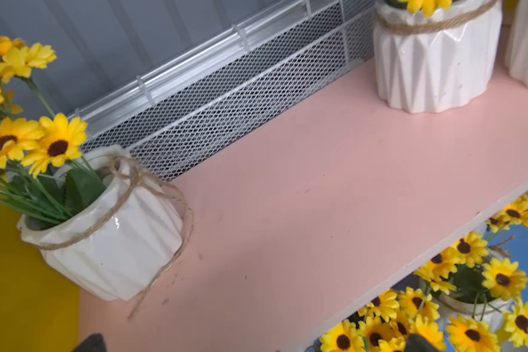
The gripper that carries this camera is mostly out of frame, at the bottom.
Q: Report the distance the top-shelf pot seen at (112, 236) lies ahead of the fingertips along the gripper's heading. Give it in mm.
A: 100
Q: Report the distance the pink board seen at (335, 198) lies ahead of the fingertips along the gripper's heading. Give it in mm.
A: 137
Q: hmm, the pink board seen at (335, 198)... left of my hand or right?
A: right
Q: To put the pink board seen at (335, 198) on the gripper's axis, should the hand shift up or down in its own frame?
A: down
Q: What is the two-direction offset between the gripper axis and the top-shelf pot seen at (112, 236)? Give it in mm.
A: left by 93, then down by 35
